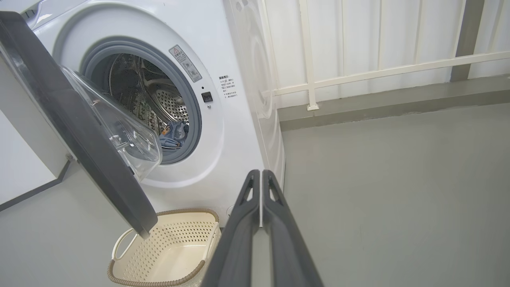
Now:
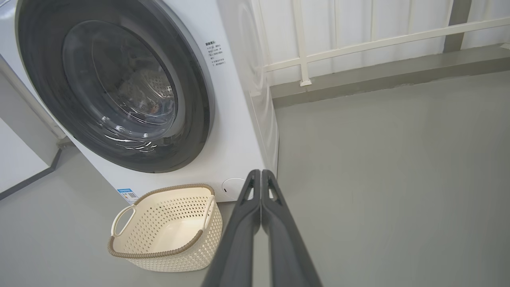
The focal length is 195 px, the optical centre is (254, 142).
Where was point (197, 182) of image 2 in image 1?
[202, 206]
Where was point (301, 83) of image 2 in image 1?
[308, 108]
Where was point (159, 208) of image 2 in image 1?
[162, 230]
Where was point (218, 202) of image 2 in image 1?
[221, 228]
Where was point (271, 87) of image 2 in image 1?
[278, 109]
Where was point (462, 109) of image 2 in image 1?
[471, 141]
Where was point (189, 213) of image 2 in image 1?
[192, 238]
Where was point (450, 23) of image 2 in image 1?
[457, 54]
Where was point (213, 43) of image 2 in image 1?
[226, 77]
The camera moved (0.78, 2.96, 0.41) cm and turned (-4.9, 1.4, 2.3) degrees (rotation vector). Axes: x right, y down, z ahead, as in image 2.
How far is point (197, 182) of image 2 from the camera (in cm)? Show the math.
Match in image 1: (202, 206)
Lens distortion: small
Without the rotation = (202, 206) rotated by (4.9, -1.4, -2.3) degrees = (200, 190)
Disparity in y = 190 - 182 = 8 px, too small to triangulate
Depth by eye ~ 60.4 cm
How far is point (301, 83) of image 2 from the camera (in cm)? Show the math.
Match in image 1: (308, 108)
Lens distortion: small
Without the rotation = (308, 108) rotated by (4.9, -1.4, -2.3) degrees = (302, 89)
Disparity in y = 89 - 83 = 6 px, too small to triangulate
Depth by eye ~ 112.9 cm
